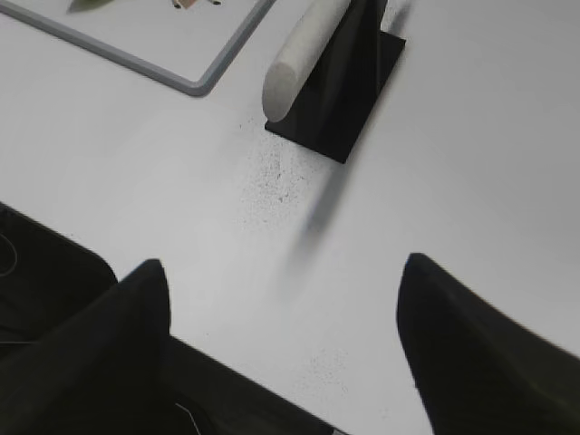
For the fingertips to be even with the black stand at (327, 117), the arm must advance 27.1 cm.
From the hand's current position, the black stand is to the right.
